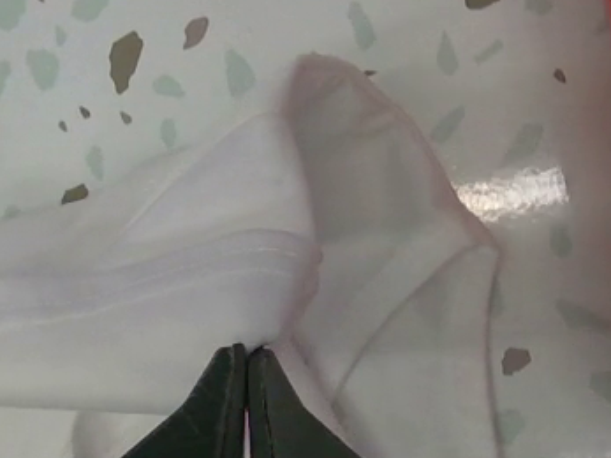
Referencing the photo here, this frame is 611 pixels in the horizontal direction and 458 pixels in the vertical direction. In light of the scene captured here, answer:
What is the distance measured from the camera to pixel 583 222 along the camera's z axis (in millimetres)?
241

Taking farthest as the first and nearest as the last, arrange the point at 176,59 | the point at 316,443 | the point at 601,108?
the point at 176,59
the point at 601,108
the point at 316,443

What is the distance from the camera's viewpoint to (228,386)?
0.382 feet

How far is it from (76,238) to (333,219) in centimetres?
10.7

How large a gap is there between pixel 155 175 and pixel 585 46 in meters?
0.160

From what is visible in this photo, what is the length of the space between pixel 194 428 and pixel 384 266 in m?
0.162

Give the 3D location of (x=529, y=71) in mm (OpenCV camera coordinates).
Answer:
(76, -53, 247)

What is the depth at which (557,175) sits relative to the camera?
0.243 metres

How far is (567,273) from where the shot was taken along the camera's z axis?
0.241 metres

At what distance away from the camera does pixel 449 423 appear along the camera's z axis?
248mm

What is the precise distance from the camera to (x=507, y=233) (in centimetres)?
24.6

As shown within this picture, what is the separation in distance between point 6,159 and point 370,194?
0.528 ft

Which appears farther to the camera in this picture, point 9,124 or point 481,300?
point 9,124

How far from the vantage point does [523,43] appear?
24.8cm

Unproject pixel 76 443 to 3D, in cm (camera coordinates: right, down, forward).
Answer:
(-9.9, 9.2, 28.6)

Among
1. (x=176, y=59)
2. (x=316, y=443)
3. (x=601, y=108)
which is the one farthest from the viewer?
(x=176, y=59)

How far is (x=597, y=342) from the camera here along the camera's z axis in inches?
9.38

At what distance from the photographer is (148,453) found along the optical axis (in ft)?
0.283

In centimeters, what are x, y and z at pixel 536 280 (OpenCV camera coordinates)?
(7.9, 1.8, 24.4)

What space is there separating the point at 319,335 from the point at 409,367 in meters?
0.035

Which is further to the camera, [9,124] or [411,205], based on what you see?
[9,124]

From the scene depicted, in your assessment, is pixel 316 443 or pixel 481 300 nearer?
pixel 316 443

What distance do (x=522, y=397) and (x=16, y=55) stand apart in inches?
9.73
